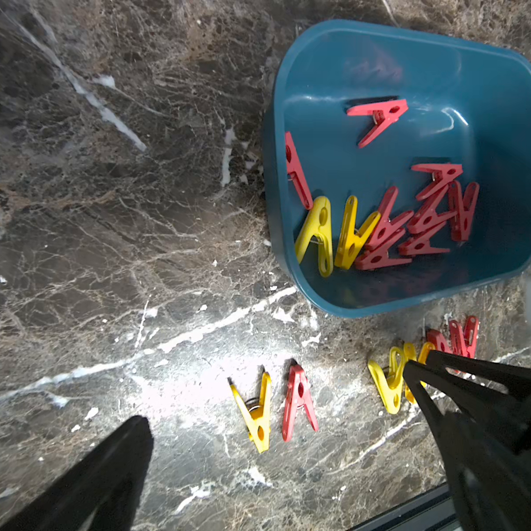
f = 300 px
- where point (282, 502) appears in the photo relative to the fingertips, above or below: Below.
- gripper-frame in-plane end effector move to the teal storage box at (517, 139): Right: 8.0 inches / up: 2.2 inches.
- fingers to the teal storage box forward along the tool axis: 8.7 inches.
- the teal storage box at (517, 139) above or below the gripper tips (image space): Above.
